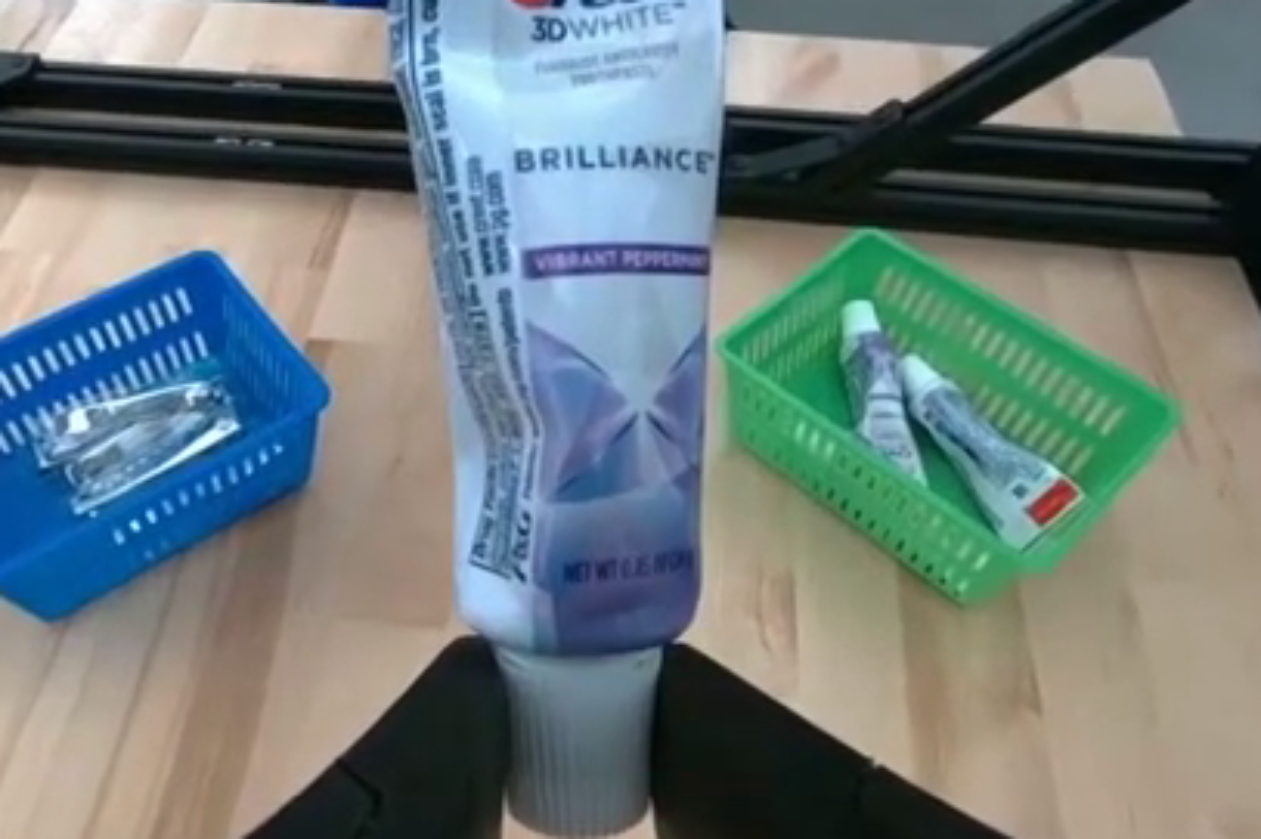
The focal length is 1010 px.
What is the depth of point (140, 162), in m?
0.565
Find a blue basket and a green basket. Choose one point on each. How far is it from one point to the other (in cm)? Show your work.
Blue basket: pixel (178, 320), depth ≈ 45.8 cm
Green basket: pixel (1058, 397), depth ≈ 42.2 cm
Gap in the image plane ≈ 38.5 cm
Depth gap = 45.8 - 42.2 = 3.6 cm
Distance = √(gap in the image plane² + depth gap²) = √(38.5² + 3.6²) = 38.7 cm
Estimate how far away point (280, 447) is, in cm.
40.8
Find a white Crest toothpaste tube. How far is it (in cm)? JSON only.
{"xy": [865, 342], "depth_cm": 45.2}
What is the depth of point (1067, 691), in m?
0.384
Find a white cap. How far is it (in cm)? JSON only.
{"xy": [584, 698], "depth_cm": 9.4}
